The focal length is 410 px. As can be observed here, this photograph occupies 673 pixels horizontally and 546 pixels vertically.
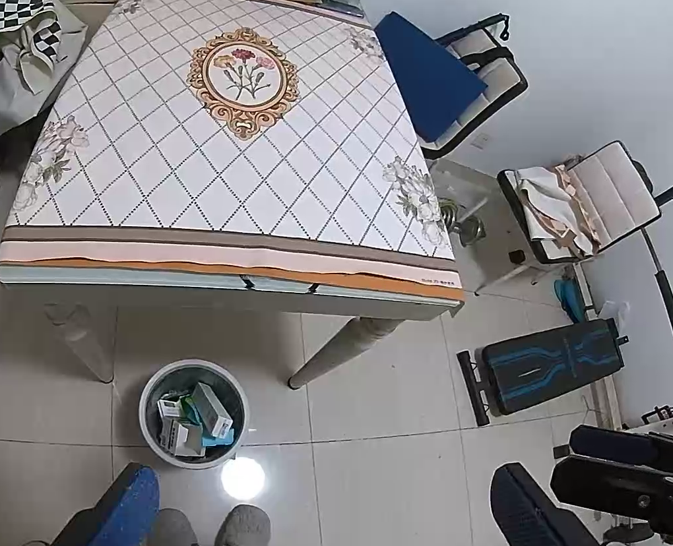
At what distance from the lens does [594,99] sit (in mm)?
1496

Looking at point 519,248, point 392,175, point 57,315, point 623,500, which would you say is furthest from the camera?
point 519,248

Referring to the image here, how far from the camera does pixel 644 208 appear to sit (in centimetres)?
130.9

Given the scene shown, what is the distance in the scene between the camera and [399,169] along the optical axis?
2.415 feet

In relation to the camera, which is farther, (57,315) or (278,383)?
(278,383)

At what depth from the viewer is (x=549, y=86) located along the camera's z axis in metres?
1.484

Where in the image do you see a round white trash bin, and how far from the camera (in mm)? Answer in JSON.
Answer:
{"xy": [150, 427], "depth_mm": 821}

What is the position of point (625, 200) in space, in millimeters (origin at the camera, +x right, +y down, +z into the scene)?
(1210, -367, 1379)

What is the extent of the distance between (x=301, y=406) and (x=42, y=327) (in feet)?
2.820

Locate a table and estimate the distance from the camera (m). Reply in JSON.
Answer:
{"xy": [225, 163], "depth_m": 0.587}

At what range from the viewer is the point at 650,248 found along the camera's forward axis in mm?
1585

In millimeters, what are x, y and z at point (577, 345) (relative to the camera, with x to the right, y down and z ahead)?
(1128, 287, 1627)

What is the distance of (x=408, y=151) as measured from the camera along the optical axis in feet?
2.551

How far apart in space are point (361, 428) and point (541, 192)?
119.7 cm

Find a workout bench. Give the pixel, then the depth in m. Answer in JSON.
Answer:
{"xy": [544, 375], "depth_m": 1.531}

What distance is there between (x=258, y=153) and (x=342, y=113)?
0.227 metres

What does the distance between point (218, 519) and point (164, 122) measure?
0.992 m

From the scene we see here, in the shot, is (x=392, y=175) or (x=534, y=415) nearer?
(x=392, y=175)

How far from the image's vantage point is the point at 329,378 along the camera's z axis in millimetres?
1293

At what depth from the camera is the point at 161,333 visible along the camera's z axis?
1.135m
